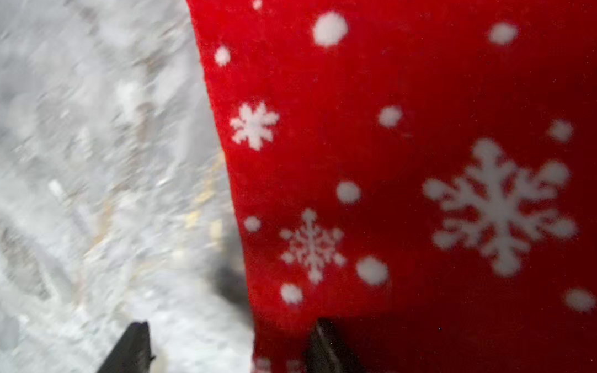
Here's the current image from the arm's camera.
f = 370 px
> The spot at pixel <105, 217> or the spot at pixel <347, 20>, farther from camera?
the spot at pixel <105, 217>
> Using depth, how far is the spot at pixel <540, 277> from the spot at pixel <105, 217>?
11.6 centimeters
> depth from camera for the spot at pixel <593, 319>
8.3 centimeters
